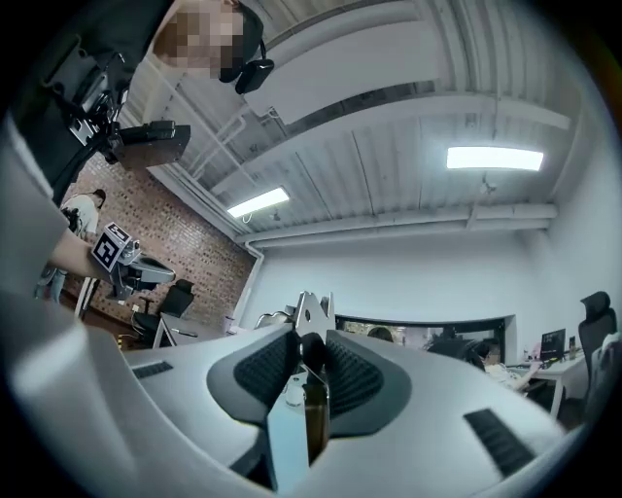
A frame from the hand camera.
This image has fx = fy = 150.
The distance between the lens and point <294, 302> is 2.4 m.
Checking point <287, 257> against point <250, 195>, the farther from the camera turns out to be point <287, 257>.
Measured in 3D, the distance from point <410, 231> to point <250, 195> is 2.5 m.
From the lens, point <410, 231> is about 1.6 m away.
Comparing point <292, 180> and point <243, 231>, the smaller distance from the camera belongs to point <292, 180>.
